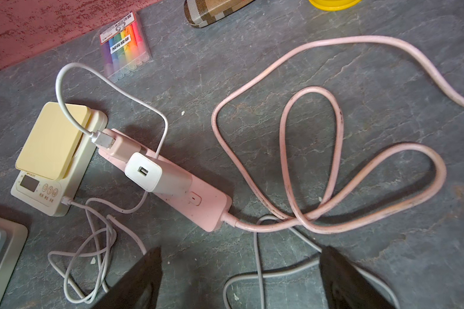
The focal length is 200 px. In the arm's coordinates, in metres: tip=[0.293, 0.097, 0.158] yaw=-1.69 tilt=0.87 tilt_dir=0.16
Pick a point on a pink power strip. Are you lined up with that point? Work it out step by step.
Pink power strip: pixel (203, 201)
Spot straight below the gripper: (280, 241)
Error right in the picture ≈ -0.082 m
Error up in the picture ≈ 0.040 m
Picture right, in the arm's axes = (cos(yaw), sin(yaw)) = (cos(-1.69), sin(-1.69)) = (-0.119, -0.993)
Picture up, in the arm's axes = (-sin(yaw), cos(yaw)) = (0.993, -0.119)
Move = error right × picture right + error up × picture up = -0.082 × (-0.119, -0.993) + 0.040 × (0.993, -0.119) = (0.049, 0.077) m
Target = tip + move = (0.293, 0.097) + (0.049, 0.077) = (0.342, 0.174) m
Length of the move = √(0.049² + 0.077²) = 0.091 m
Lined up (within 0.02 m)? 0.091 ≥ 0.02, so no
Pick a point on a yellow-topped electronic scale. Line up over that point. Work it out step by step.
Yellow-topped electronic scale: pixel (50, 154)
Spot straight below the gripper: (280, 241)
Error right in the picture ≈ -0.370 m
Error up in the picture ≈ 0.120 m
Picture right, in the arm's axes = (cos(yaw), sin(yaw)) = (cos(-1.69), sin(-1.69)) = (-0.119, -0.993)
Picture up, in the arm's axes = (-sin(yaw), cos(yaw)) = (0.993, -0.119)
Move = error right × picture right + error up × picture up = -0.370 × (-0.119, -0.993) + 0.120 × (0.993, -0.119) = (0.163, 0.353) m
Target = tip + move = (0.293, 0.097) + (0.163, 0.353) = (0.456, 0.450) m
Length of the move = √(0.163² + 0.353²) = 0.389 m
Lined up already (within 0.02 m)? 0.389 ≥ 0.02, so no
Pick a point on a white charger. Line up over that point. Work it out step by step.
White charger: pixel (144, 171)
Spot straight below the gripper: (280, 241)
Error right in the picture ≈ -0.120 m
Error up in the picture ≈ 0.063 m
Picture right, in the arm's axes = (cos(yaw), sin(yaw)) = (cos(-1.69), sin(-1.69)) = (-0.119, -0.993)
Picture up, in the arm's axes = (-sin(yaw), cos(yaw)) = (0.993, -0.119)
Move = error right × picture right + error up × picture up = -0.120 × (-0.119, -0.993) + 0.063 × (0.993, -0.119) = (0.077, 0.112) m
Target = tip + move = (0.293, 0.097) + (0.077, 0.112) = (0.370, 0.209) m
Length of the move = √(0.077² + 0.112²) = 0.136 m
Lined up already (within 0.02 m)? 0.136 ≥ 0.02, so no
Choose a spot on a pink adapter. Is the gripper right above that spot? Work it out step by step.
Pink adapter: pixel (118, 145)
Spot straight below the gripper: (280, 241)
Error right in the picture ≈ -0.178 m
Error up in the picture ≈ 0.101 m
Picture right, in the arm's axes = (cos(yaw), sin(yaw)) = (cos(-1.69), sin(-1.69)) = (-0.119, -0.993)
Picture up, in the arm's axes = (-sin(yaw), cos(yaw)) = (0.993, -0.119)
Move = error right × picture right + error up × picture up = -0.178 × (-0.119, -0.993) + 0.101 × (0.993, -0.119) = (0.121, 0.165) m
Target = tip + move = (0.293, 0.097) + (0.121, 0.165) = (0.414, 0.262) m
Length of the move = √(0.121² + 0.165²) = 0.205 m
Lined up (within 0.02 m)? 0.205 ≥ 0.02, so no
